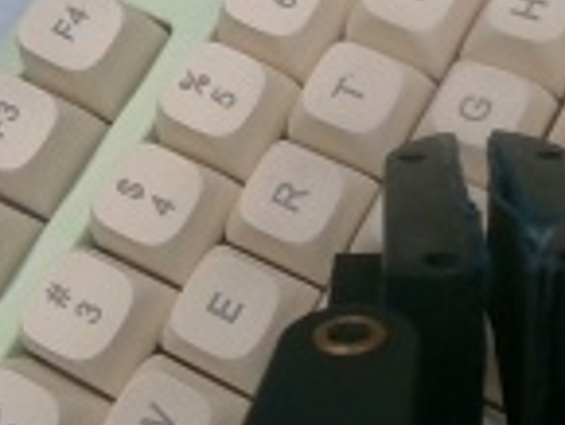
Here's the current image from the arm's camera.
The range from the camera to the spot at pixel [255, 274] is 12 centimetres.
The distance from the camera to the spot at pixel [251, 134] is 13 centimetres.
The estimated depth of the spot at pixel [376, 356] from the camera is 7 centimetres.
